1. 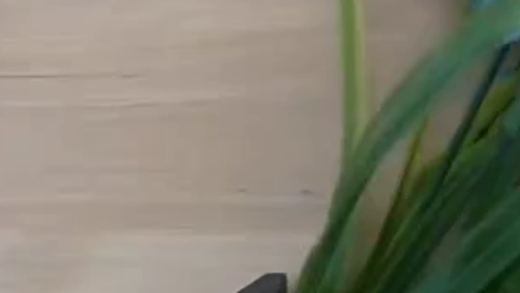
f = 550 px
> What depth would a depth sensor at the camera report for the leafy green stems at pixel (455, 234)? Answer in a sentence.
Looking through the camera, the leafy green stems at pixel (455, 234) are about 3.7 inches away.
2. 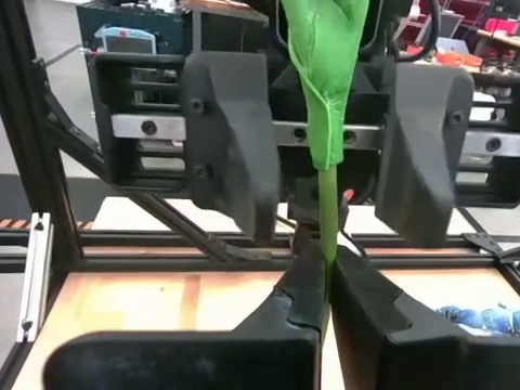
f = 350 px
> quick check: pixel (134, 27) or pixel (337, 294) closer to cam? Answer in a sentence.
Comparing how far pixel (134, 27) and pixel (337, 294) are from the camera, the nearer is pixel (337, 294).
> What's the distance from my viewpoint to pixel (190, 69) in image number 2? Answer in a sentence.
Pixel (190, 69) in image number 2 has a depth from the camera of 4.9 inches.
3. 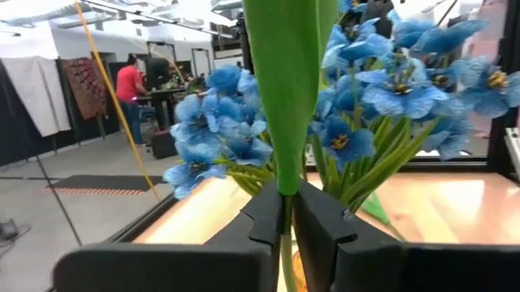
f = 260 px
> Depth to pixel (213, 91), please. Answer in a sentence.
The camera is separated from pixel (213, 91) by 8.2 inches.
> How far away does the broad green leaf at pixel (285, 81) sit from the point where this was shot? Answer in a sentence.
The broad green leaf at pixel (285, 81) is at a depth of 3.0 inches.
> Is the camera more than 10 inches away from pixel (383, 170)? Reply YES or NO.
NO
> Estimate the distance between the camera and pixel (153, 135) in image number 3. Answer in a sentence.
The distance between the lens and pixel (153, 135) in image number 3 is 155.9 inches.
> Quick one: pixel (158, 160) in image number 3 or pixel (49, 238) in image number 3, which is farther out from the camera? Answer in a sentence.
Checking pixel (49, 238) in image number 3 against pixel (158, 160) in image number 3, the farther from the camera turns out to be pixel (158, 160) in image number 3.
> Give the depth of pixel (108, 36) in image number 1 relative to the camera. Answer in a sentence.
From the lens, pixel (108, 36) in image number 1 is about 5.5 inches away.
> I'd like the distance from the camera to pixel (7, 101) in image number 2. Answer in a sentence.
Judging by eye, pixel (7, 101) in image number 2 is 14.9 inches from the camera.
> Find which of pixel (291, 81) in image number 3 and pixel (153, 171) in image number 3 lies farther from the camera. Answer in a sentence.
In terms of distance to the camera, between pixel (291, 81) in image number 3 and pixel (153, 171) in image number 3 the larger belongs to pixel (153, 171) in image number 3.
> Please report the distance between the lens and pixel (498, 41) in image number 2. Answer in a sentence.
Measured from the camera, pixel (498, 41) in image number 2 is 133.4 inches away.
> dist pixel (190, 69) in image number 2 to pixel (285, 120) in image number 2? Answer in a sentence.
The actual distance between pixel (190, 69) in image number 2 and pixel (285, 120) in image number 2 is close to 1.7 inches.
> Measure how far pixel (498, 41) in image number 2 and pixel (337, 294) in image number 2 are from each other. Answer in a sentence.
Pixel (498, 41) in image number 2 and pixel (337, 294) in image number 2 sit about 174.5 inches from each other.
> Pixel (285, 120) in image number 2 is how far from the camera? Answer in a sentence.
The camera is separated from pixel (285, 120) in image number 2 by 5.7 inches.
